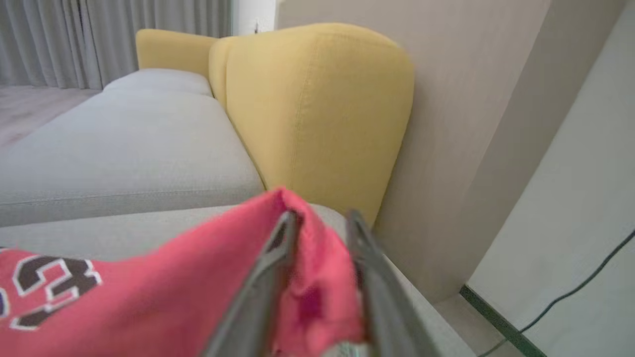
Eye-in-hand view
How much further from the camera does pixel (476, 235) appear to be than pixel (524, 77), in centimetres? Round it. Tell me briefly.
22 centimetres behind.
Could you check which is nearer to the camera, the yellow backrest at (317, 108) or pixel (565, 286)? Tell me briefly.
That would be the yellow backrest at (317, 108).
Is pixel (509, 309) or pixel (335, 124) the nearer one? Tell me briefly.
Pretty sure it's pixel (335, 124).
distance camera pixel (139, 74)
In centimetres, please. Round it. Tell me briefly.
It's about 167 centimetres away.
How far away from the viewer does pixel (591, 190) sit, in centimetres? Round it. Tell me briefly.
That's 50 centimetres.
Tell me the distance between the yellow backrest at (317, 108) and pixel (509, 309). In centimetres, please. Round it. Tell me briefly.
Approximately 75 centimetres.
